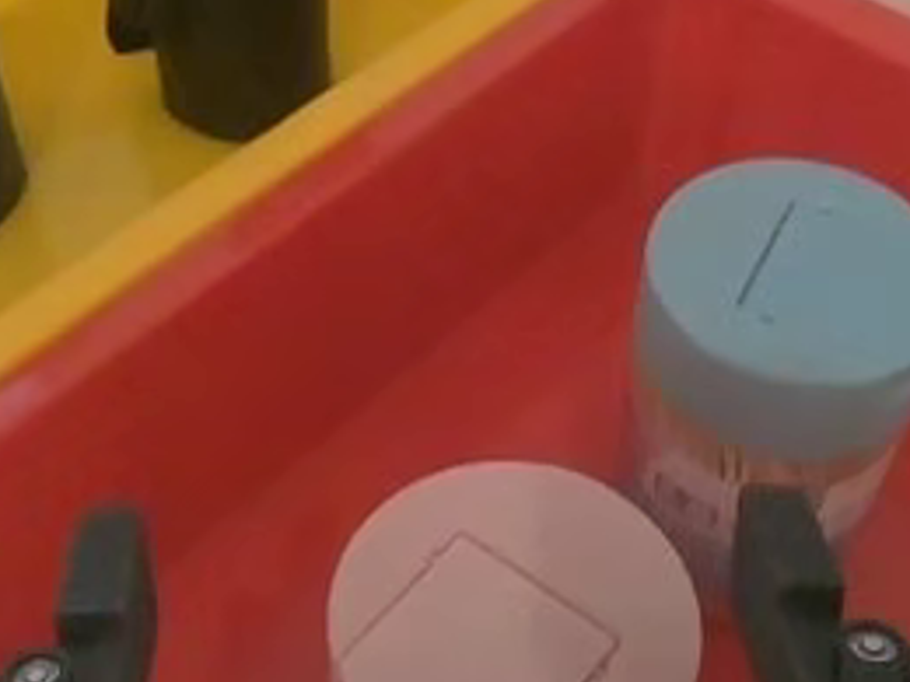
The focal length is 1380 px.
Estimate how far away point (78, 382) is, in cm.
22.5
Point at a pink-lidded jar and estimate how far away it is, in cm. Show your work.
Pixel: (509, 631)
Endpoints: (330, 641), (701, 641)
Size in pixels = 701 - 330 = 371 px
Physical size ≈ 4.7 cm
Depth = focal length × physical size / size in pixels = 1380 × 4.7 / 371 = 17.5 cm
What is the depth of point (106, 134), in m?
0.362
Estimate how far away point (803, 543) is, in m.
0.158
